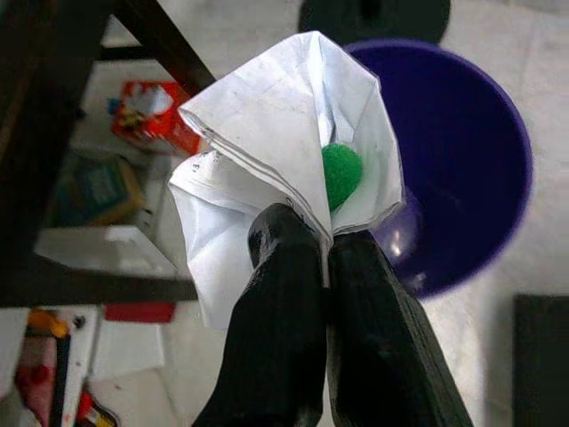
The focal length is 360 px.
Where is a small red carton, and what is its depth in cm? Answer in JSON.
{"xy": [148, 122], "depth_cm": 66.4}
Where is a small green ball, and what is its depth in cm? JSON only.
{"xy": [342, 164], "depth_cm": 10.2}
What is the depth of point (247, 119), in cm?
9.4
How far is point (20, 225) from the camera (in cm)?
33.4
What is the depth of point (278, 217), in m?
0.087
